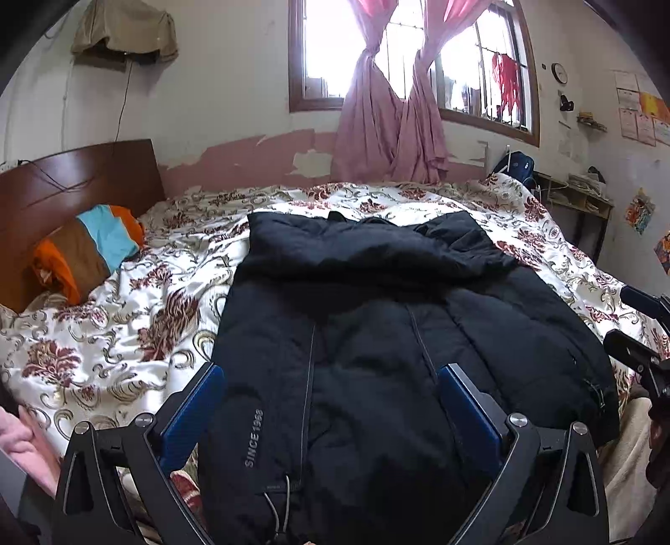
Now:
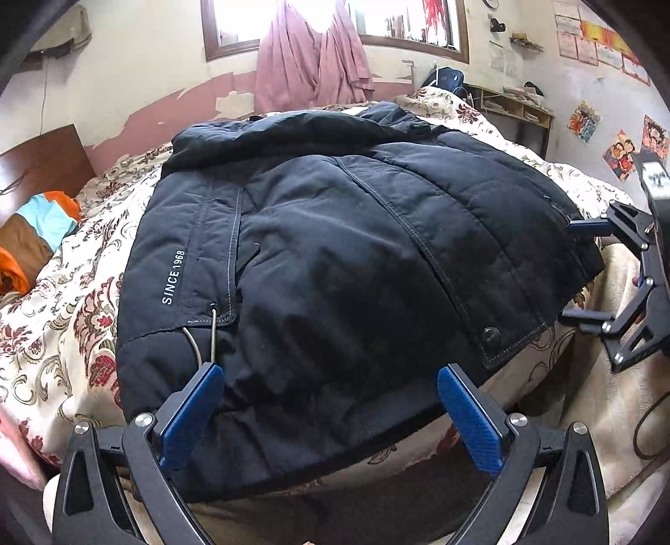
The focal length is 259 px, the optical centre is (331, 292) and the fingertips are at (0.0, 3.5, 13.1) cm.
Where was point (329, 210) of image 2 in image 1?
[395, 402]
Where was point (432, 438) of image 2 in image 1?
out of view
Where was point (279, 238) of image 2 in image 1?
[348, 427]
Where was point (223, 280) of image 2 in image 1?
[297, 451]
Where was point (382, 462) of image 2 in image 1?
out of view
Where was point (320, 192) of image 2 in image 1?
[391, 372]
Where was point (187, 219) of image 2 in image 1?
[266, 365]
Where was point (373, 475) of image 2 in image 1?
out of view
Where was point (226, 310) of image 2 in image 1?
[297, 478]
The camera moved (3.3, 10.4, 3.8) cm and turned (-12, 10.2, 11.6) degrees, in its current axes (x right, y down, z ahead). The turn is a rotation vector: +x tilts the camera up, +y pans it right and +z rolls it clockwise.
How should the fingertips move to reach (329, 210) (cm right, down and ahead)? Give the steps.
In image 1: (395, 402)
Lens distortion: too large to triangulate
Depth by eye ≈ 19.1 cm
Right of the camera ≈ -0.1 cm
Down from the camera ≈ -6.3 cm
From the fingertips = (right, down, depth) - fingertips = (-0.1, -6.3, 19.1) - (0.0, 3.5, 13.1) = (-0.1, -9.8, 6.0) cm
Between the fingers? no
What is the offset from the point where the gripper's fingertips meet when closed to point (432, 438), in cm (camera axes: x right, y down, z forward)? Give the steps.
In image 1: out of view, so can't triangulate
Depth by eye ≈ 16.2 cm
Right of the camera ≈ 7.7 cm
Down from the camera ≈ 11.0 cm
From the fingertips = (right, down, depth) - fingertips = (7.7, 11.0, 16.2) - (0.0, 3.5, 13.1) = (7.7, 7.5, 3.1) cm
Between the fingers? no
